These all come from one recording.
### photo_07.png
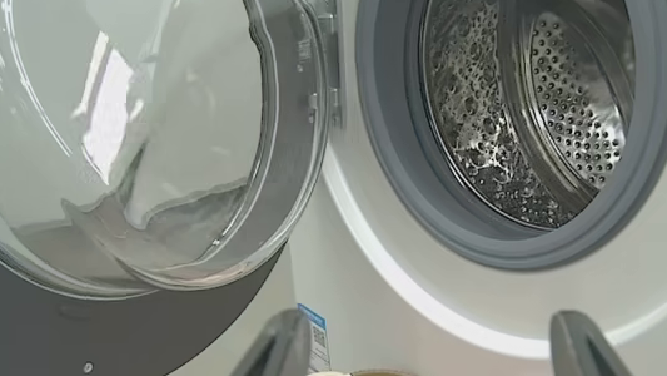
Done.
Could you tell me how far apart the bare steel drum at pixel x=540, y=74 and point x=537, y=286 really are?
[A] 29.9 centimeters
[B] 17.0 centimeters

[B] 17.0 centimeters

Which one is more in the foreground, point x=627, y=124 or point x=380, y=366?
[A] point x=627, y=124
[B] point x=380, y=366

[A] point x=627, y=124

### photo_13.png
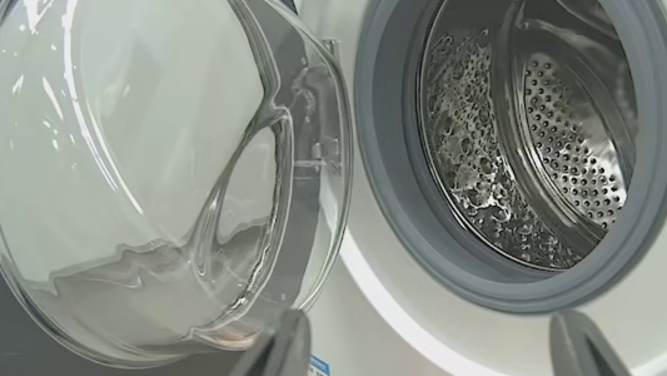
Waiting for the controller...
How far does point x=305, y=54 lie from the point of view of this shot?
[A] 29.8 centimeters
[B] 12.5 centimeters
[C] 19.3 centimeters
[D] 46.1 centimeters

[D] 46.1 centimeters

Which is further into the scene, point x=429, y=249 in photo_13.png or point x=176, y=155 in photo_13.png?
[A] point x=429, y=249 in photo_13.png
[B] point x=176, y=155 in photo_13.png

[A] point x=429, y=249 in photo_13.png

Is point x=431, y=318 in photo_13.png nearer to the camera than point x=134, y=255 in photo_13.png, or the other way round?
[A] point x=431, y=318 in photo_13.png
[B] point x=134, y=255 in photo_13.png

[B] point x=134, y=255 in photo_13.png

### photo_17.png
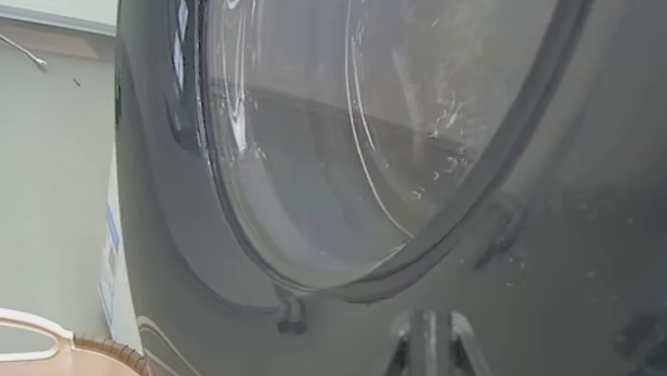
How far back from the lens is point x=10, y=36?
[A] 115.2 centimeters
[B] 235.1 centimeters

[A] 115.2 centimeters

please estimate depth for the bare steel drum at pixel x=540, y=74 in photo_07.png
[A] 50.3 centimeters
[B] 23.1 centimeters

[A] 50.3 centimeters

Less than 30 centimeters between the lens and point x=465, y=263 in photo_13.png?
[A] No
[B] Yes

[A] No

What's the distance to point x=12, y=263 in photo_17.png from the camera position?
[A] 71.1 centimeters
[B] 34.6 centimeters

[A] 71.1 centimeters

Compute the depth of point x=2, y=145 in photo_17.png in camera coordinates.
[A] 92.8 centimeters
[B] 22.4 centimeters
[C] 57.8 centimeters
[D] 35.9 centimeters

[A] 92.8 centimeters

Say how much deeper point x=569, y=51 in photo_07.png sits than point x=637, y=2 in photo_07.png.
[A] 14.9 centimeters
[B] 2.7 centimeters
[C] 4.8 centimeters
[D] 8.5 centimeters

[D] 8.5 centimeters

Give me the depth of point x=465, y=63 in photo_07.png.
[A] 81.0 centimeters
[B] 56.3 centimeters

[B] 56.3 centimeters

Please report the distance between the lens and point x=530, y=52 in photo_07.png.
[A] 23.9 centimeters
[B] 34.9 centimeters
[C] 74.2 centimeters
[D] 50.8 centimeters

[D] 50.8 centimeters

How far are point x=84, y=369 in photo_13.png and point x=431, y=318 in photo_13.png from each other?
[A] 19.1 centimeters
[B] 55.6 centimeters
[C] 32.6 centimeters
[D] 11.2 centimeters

[C] 32.6 centimeters

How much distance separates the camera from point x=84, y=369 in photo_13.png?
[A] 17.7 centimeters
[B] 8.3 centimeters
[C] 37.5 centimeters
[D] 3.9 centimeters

[C] 37.5 centimeters

